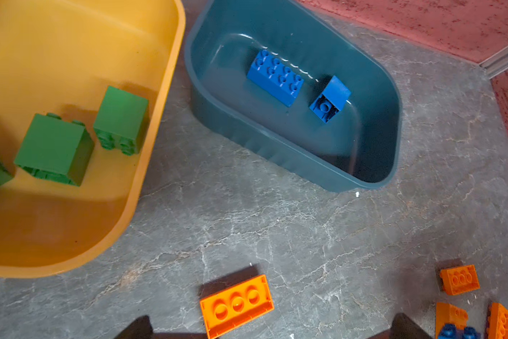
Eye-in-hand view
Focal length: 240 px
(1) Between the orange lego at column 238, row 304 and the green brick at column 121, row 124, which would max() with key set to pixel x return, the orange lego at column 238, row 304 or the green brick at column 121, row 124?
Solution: the orange lego
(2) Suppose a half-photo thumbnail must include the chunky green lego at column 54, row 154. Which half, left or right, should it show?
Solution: left
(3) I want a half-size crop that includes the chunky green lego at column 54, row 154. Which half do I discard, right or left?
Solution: right
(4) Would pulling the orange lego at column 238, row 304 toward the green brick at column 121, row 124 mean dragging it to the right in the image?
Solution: no
